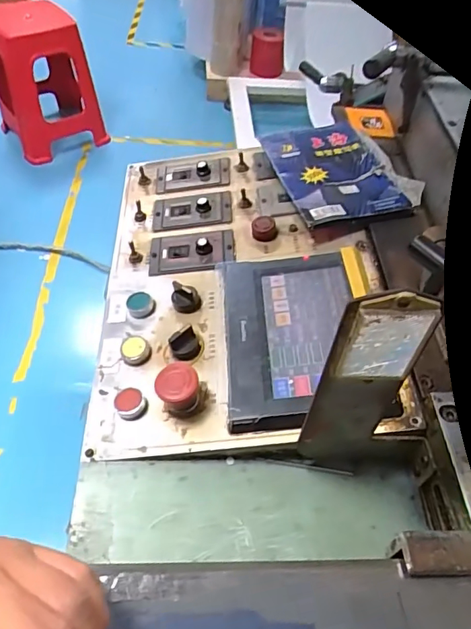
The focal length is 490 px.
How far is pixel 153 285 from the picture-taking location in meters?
0.555

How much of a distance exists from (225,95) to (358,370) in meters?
2.673

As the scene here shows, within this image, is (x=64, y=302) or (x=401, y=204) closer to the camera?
(x=401, y=204)

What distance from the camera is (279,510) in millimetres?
418

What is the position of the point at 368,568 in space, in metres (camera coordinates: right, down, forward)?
(0.069, 0.131, 0.255)

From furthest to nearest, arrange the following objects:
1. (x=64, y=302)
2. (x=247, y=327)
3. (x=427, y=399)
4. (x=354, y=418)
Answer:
(x=64, y=302), (x=247, y=327), (x=427, y=399), (x=354, y=418)

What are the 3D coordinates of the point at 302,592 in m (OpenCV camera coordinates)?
(0.033, 0.138, 0.244)

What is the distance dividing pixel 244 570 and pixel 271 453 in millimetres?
188

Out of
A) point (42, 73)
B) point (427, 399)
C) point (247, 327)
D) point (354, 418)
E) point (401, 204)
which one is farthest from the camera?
point (42, 73)

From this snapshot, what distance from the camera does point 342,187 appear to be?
1.947 feet

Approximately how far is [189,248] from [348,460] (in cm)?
29.1

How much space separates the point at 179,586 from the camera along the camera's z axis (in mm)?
247

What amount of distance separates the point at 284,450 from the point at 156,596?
0.212 metres

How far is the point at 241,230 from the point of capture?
587 millimetres

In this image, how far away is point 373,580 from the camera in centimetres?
25.1

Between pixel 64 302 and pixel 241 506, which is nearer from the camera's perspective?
pixel 241 506

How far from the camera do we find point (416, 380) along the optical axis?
0.437 meters

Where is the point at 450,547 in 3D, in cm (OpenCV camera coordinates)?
(11.0, 11.9, 25.1)

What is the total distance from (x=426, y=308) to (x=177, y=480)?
0.263 meters

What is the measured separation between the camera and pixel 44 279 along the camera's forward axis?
171.5 centimetres

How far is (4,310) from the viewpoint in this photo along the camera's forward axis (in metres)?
1.690

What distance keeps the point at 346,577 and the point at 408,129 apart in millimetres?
567
